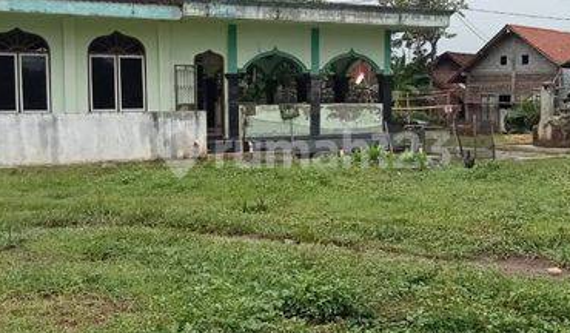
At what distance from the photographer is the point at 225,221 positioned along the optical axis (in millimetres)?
9019

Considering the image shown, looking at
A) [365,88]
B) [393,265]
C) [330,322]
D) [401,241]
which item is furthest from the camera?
[365,88]

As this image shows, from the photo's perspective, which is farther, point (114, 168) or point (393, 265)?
point (114, 168)

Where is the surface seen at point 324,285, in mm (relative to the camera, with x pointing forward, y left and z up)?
(5499, -278, -841)

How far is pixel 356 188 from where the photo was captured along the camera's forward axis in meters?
11.8

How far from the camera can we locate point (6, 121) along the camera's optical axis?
53.0ft

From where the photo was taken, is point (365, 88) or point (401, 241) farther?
point (365, 88)

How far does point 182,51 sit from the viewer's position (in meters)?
19.5

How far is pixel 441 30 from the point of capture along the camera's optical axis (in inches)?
860

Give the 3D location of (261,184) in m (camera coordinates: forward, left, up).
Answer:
(12.40, 0.38, -0.28)

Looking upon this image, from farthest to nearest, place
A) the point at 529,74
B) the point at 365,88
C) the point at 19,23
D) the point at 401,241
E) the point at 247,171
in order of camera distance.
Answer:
the point at 529,74 > the point at 365,88 > the point at 19,23 > the point at 247,171 > the point at 401,241

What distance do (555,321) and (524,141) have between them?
82.9 ft

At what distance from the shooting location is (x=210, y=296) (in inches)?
216

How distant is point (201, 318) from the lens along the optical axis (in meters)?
4.86

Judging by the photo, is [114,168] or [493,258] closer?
[493,258]

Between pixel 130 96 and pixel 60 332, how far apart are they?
47.4 ft

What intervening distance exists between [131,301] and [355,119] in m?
16.2

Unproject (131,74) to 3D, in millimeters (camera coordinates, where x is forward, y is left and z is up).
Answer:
(18988, 3728, 2235)

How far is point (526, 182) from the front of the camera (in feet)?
40.9

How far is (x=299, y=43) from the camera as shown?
2060cm

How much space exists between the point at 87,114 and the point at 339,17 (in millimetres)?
7071

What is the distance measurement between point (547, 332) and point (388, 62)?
17.7 metres

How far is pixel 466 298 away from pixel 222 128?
16035 mm
